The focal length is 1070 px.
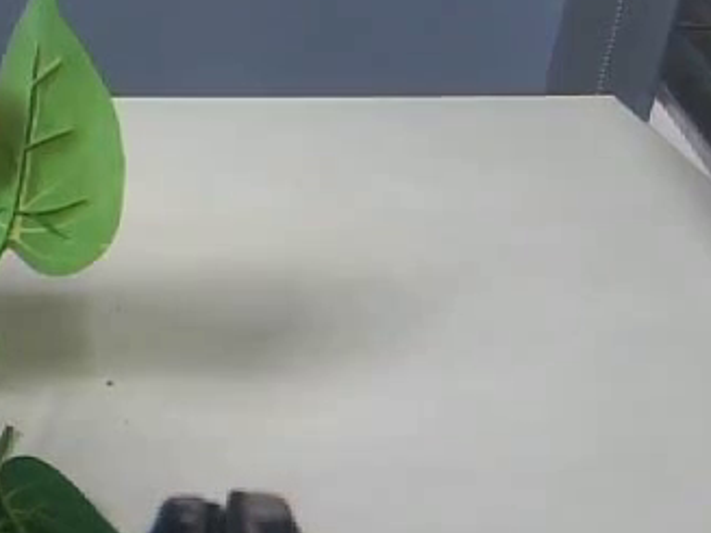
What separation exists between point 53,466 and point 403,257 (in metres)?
0.23

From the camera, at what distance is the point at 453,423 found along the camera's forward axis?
45.1cm

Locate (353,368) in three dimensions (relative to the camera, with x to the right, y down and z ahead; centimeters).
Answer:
(-0.1, 4.5, 47.5)

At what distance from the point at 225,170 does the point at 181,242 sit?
0.284 feet

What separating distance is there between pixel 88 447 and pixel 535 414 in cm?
18.7

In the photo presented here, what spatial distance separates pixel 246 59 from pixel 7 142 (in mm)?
629

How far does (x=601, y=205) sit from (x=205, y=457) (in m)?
0.32

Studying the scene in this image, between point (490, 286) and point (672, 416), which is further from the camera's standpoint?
point (490, 286)

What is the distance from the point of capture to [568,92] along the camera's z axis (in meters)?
1.16

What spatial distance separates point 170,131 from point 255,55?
0.37 meters

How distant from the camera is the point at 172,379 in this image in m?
0.45

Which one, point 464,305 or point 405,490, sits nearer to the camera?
point 405,490

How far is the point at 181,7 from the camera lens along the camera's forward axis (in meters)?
0.97

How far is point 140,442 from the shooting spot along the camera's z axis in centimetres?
41.7

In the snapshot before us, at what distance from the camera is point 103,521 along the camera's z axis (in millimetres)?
366

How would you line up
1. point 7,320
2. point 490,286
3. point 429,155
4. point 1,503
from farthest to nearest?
point 429,155, point 490,286, point 7,320, point 1,503

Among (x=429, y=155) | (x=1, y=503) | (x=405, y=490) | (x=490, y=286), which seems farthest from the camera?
(x=429, y=155)

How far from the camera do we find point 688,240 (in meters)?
0.61

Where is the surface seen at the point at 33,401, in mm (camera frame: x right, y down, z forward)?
(-133, 56, 431)

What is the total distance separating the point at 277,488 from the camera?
404 millimetres

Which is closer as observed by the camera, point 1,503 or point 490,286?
point 1,503

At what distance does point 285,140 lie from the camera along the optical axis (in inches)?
26.32

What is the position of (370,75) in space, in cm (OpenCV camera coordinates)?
(1.4, -18.8, 106.6)
